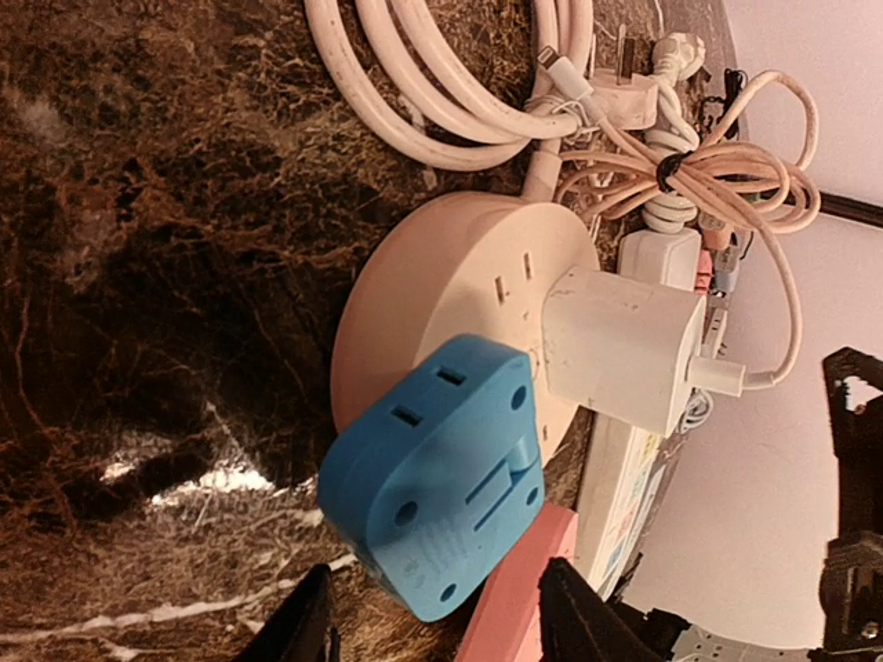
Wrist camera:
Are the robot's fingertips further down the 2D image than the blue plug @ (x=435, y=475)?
Yes.
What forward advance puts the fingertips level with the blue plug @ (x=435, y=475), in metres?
0.006
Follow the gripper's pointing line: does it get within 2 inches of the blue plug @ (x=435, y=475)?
Yes.
